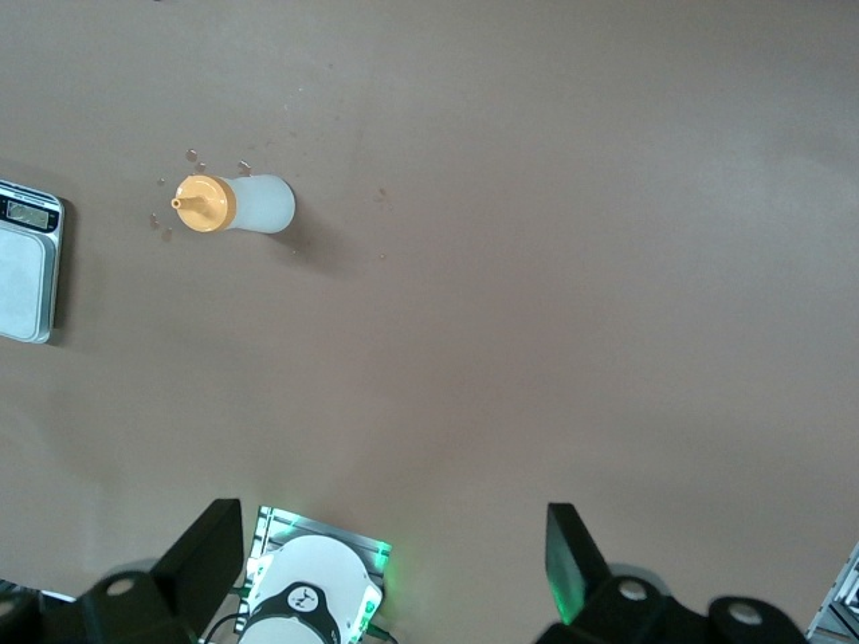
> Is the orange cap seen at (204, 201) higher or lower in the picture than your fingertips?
Higher
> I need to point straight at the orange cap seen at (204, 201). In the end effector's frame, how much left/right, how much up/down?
Left by 0.202 metres, up by 0.137 metres
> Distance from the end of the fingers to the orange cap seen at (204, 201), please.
Around 0.422 metres
